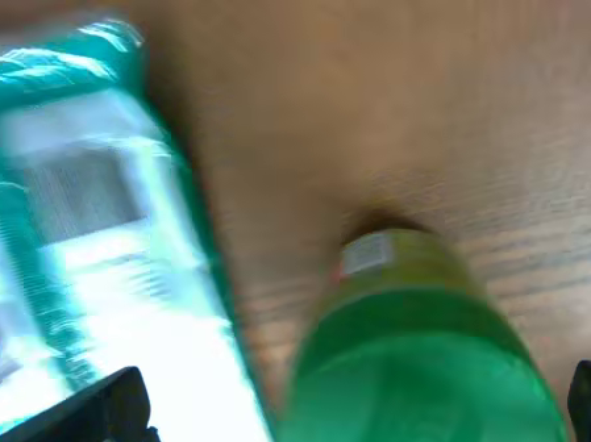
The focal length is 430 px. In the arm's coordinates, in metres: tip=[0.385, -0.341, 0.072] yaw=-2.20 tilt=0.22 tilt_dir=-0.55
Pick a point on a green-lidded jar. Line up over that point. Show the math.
Green-lidded jar: at (420, 368)
Spot straight below the gripper: (357, 388)
Error right in the picture: about 0.014 m
Error up in the picture: about 0.006 m
Picture right, in the arm's axes = (cos(yaw), sin(yaw)) = (cos(-2.20), sin(-2.20)) = (-0.589, -0.808)
Picture up, in the arm's axes = (-sin(yaw), cos(yaw)) = (0.808, -0.589)
Move = error right * picture right + error up * picture up = 0.014 * (-0.589, -0.808) + 0.006 * (0.808, -0.589) = (-0.003, -0.015) m
Goal = tip + move = (0.385, -0.341) + (-0.003, -0.015) = (0.382, -0.356) m
Length of the move = sqrt((-0.003)^2 + (-0.015)^2) = 0.015 m
Lined up before moving (within 0.02 m)? 0.015 < 0.02, so yes
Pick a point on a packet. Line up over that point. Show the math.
Packet: at (59, 237)
Spot straight below the gripper: (357, 388)
Error right in the picture: about -0.110 m
Error up in the picture: about 0.018 m
Picture right, in the arm's axes = (cos(yaw), sin(yaw)) = (cos(-2.20), sin(-2.20)) = (-0.589, -0.808)
Picture up, in the arm's axes = (-sin(yaw), cos(yaw)) = (0.808, -0.589)
Move = error right * picture right + error up * picture up = -0.110 * (-0.589, -0.808) + 0.018 * (0.808, -0.589) = (0.079, 0.078) m
Goal = tip + move = (0.385, -0.341) + (0.079, 0.078) = (0.464, -0.263) m
Length of the move = sqrt(0.079^2 + 0.078^2) = 0.111 m
Lined up before moving (within 0.02 m)? 0.111 >= 0.02, so no
